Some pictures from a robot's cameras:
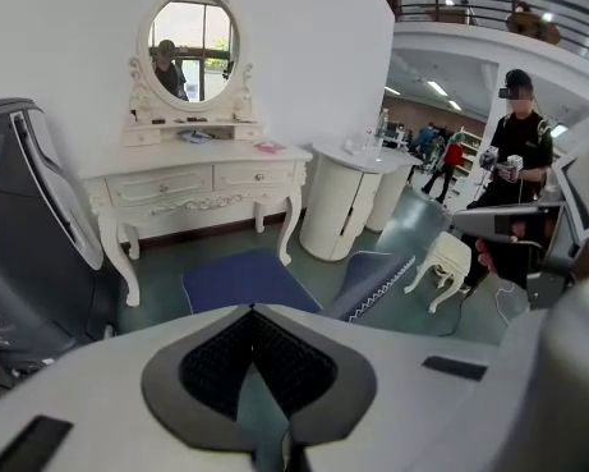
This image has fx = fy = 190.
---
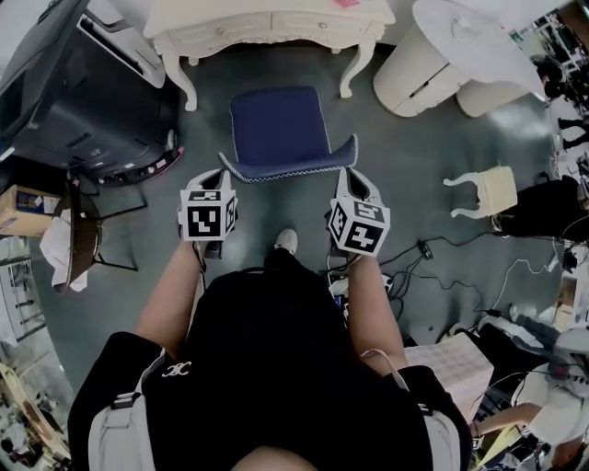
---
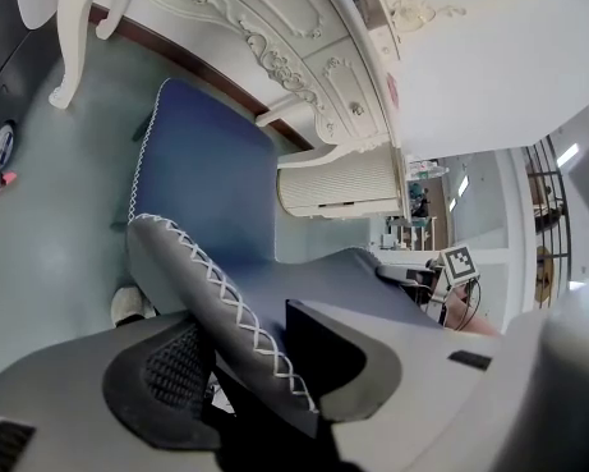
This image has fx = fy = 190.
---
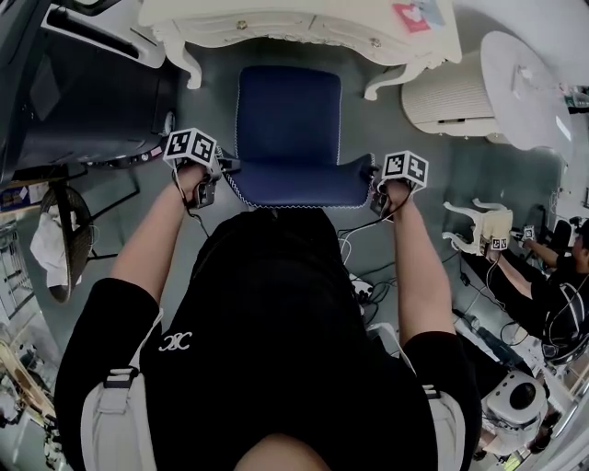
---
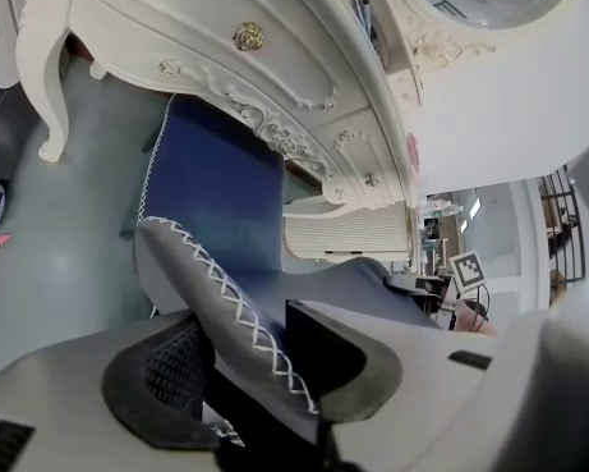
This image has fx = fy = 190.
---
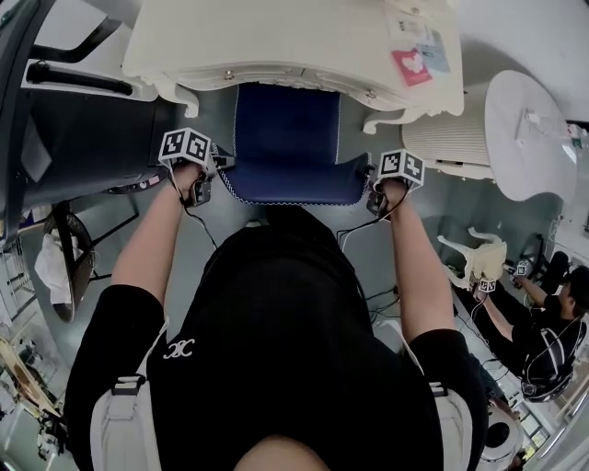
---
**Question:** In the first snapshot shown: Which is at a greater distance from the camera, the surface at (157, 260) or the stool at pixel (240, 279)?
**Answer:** The surface at (157, 260) is further away.

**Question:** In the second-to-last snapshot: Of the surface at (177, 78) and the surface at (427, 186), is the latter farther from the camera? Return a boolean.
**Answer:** True

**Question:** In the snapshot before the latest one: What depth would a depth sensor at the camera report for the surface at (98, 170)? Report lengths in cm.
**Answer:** 41.8 centimeters or so.

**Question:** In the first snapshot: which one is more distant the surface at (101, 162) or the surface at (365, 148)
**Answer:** The surface at (365, 148), I'd say.

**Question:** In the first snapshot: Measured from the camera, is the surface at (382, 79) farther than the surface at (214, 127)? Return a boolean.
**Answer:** True

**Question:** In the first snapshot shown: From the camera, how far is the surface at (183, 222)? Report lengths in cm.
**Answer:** Roughly 118.0 centimeters.

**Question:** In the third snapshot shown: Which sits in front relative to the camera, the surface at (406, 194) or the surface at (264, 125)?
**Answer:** The surface at (406, 194) sits closer.

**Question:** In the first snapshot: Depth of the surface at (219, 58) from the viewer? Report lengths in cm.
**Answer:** Roughly 69.4 centimeters from the viewpoint.

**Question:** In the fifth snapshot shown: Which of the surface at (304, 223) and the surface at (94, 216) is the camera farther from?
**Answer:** The surface at (304, 223), by depth.

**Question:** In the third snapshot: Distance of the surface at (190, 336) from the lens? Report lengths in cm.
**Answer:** Estimated at 7.2 centimeters.

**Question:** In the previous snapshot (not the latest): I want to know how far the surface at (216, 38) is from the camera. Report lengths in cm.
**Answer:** The camera is 12.9 centimeters from the surface at (216, 38).

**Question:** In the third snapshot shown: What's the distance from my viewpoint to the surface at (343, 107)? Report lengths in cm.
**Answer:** About 48.4 centimeters.

